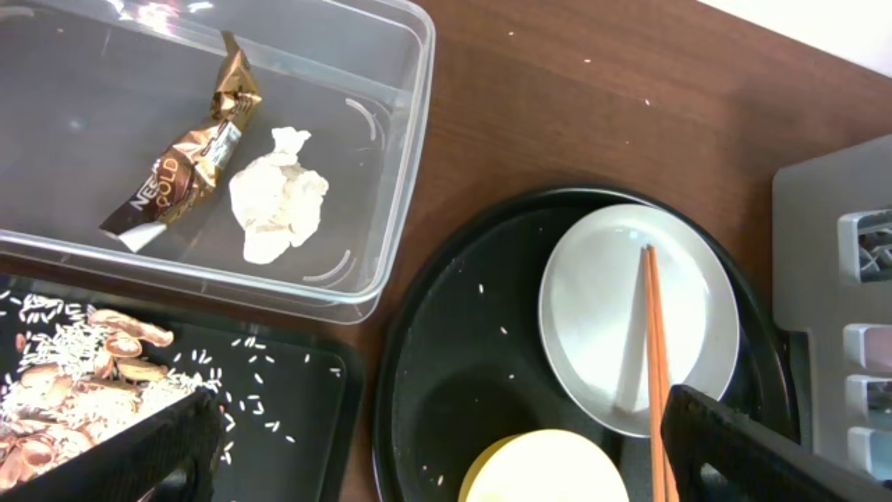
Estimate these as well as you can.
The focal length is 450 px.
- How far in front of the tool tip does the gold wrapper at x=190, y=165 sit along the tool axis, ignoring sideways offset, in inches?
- 9 in
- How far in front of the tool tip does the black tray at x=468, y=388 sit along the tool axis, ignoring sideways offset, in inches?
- 7 in
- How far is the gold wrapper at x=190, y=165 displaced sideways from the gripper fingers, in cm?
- 17 cm left
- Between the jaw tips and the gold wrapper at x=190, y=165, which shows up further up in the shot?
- the gold wrapper at x=190, y=165
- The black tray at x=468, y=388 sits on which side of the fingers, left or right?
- right
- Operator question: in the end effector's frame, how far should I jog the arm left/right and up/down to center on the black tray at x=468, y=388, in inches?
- 1 in right; 7 in down
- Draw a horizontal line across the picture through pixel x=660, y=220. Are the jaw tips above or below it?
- below
